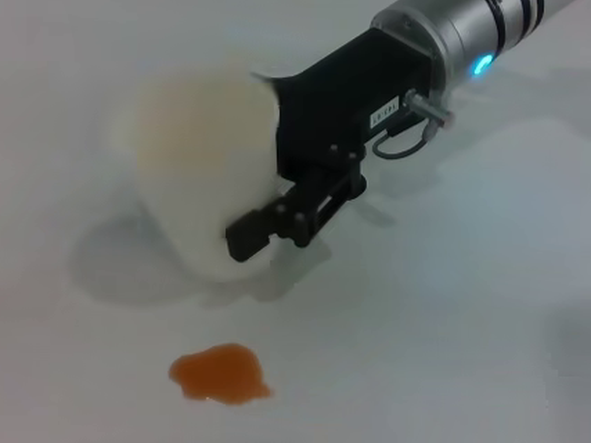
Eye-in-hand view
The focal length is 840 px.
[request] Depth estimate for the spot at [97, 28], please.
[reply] 64.4 centimetres
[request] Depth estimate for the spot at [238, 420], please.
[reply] 34.0 centimetres
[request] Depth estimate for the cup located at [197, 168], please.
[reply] 36.1 centimetres
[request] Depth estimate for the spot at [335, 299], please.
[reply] 40.7 centimetres
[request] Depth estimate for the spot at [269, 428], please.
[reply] 33.8 centimetres
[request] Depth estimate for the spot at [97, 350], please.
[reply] 36.4 centimetres
